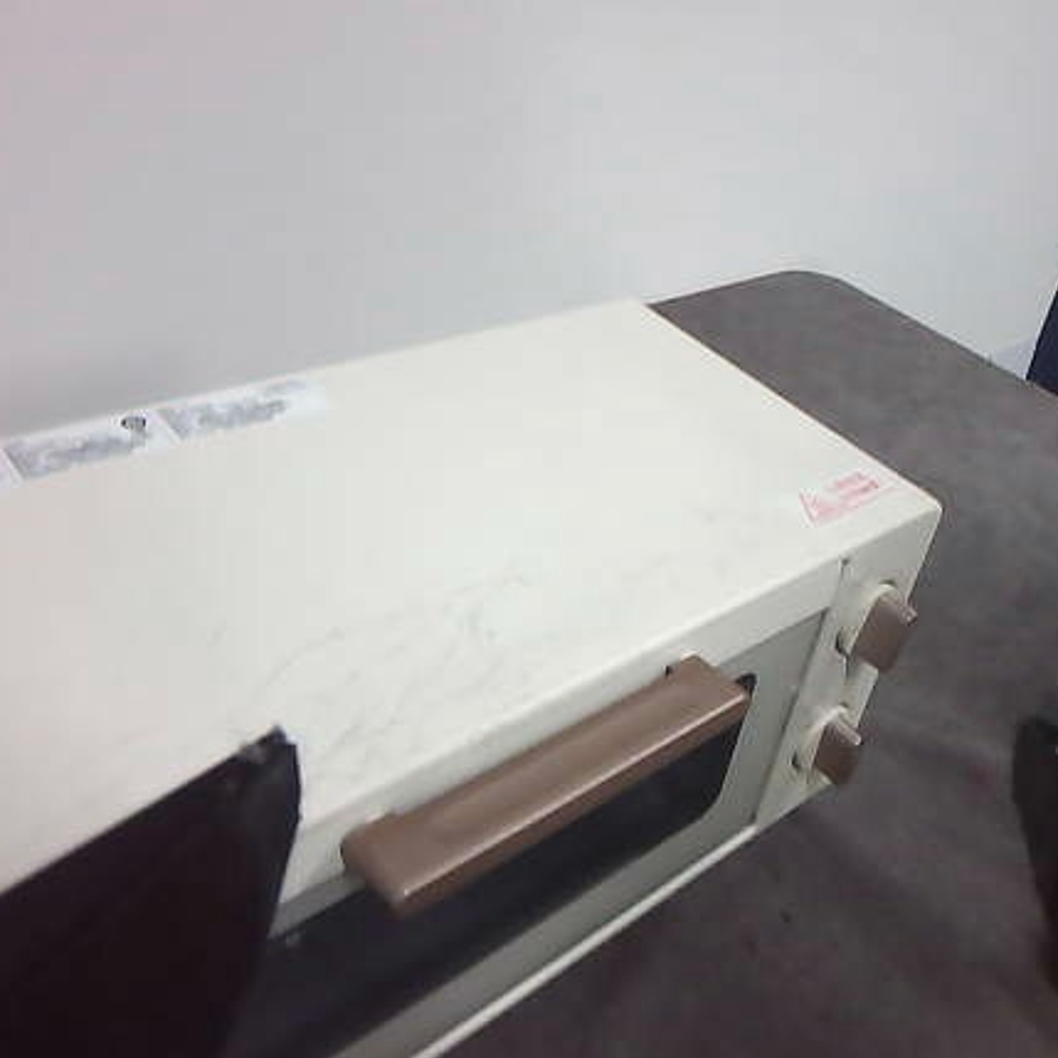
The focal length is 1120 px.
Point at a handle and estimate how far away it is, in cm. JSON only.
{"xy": [546, 787], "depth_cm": 32.5}
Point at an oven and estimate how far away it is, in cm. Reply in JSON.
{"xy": [348, 565], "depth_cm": 37.4}
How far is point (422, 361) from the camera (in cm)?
49.4
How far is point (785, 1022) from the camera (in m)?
0.487
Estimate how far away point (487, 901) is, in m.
0.391
